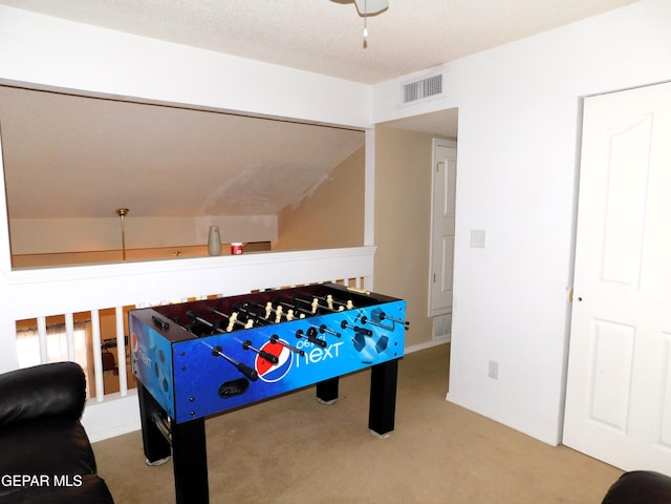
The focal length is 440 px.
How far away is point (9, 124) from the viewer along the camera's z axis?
292 cm

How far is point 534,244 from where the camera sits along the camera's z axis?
9.09 ft

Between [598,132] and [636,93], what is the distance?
0.82 ft

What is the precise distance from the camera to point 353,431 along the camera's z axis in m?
2.85

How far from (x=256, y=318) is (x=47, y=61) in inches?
71.4

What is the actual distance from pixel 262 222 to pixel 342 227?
128cm

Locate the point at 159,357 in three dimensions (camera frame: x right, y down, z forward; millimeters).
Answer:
(-798, 479, 2004)

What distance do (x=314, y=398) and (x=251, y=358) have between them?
139cm

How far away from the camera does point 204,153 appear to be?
12.7 ft

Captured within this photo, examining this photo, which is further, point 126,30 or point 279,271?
point 279,271

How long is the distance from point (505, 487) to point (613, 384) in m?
0.84

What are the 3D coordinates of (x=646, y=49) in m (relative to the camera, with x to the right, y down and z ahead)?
(1.56, -1.02, 2.22)

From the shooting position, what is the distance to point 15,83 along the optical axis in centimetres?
240

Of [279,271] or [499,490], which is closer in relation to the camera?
[499,490]

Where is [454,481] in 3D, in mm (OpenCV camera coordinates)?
(632, 1217, 2342)

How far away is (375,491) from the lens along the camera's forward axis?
2244 mm

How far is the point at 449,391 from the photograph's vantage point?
336 cm

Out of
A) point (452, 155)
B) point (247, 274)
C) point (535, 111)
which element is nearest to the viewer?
point (535, 111)

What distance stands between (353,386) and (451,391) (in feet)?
2.49

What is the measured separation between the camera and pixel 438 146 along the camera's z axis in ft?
14.4

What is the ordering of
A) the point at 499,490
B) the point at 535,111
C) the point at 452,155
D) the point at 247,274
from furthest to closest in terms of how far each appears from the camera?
the point at 452,155 → the point at 247,274 → the point at 535,111 → the point at 499,490

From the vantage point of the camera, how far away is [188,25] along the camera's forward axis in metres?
2.51

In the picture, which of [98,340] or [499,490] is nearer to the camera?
[499,490]
